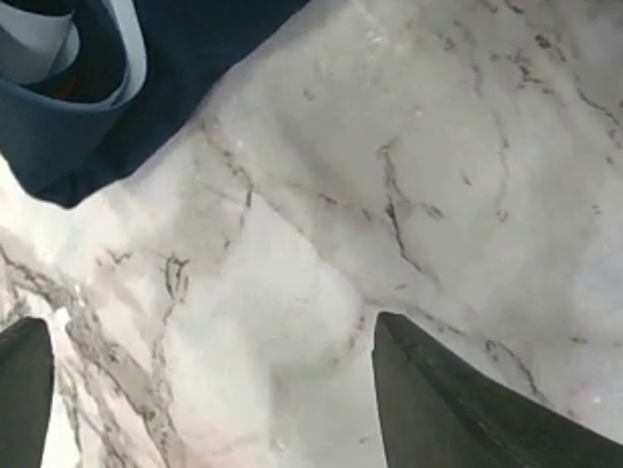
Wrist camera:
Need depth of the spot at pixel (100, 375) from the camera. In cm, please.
The camera is 24.7 cm from the spot at pixel (100, 375).

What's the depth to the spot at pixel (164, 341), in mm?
Looks like 230 mm.

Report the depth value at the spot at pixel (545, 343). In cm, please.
Maybe 17.8 cm.

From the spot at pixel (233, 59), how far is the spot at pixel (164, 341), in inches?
Best guess: 3.4 in.

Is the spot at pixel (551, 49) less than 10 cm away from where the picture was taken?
Nope.

